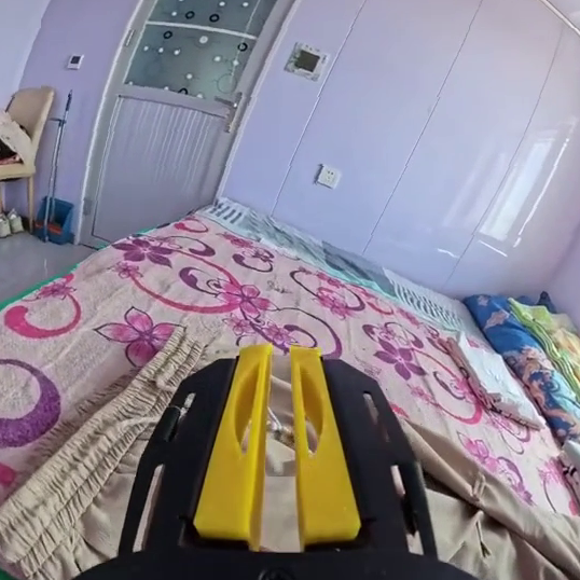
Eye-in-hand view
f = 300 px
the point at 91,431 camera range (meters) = 0.26
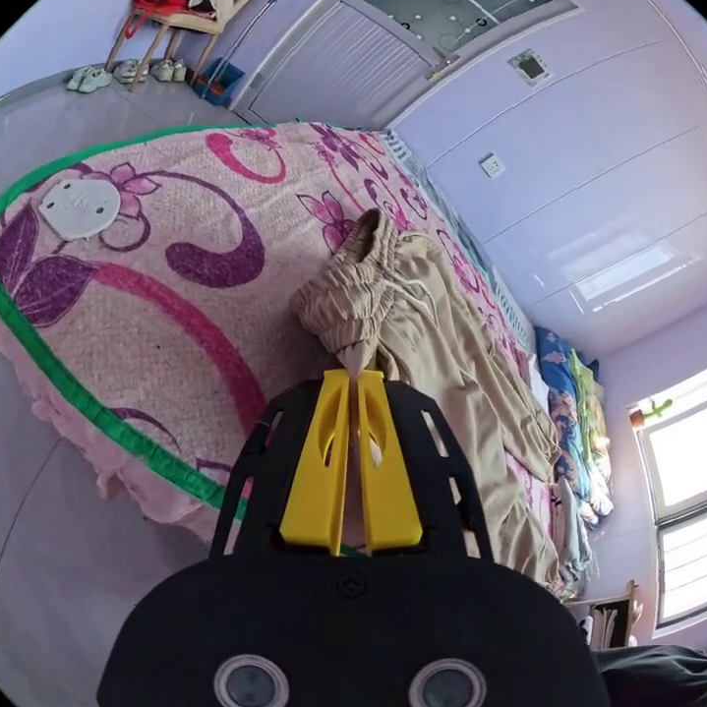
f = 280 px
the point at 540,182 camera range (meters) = 1.34
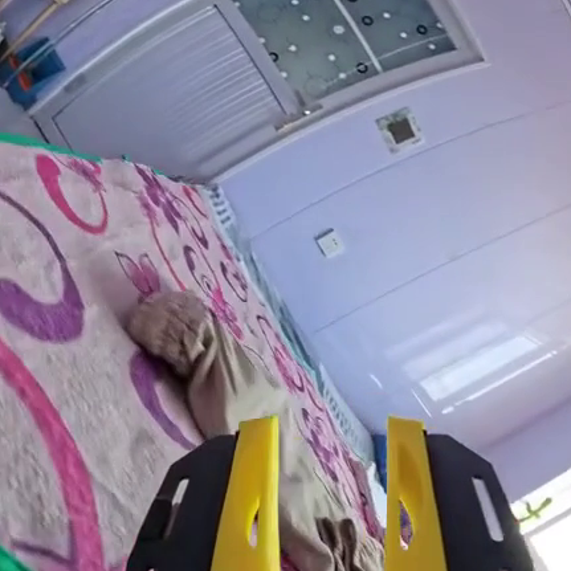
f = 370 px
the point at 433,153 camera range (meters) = 2.01
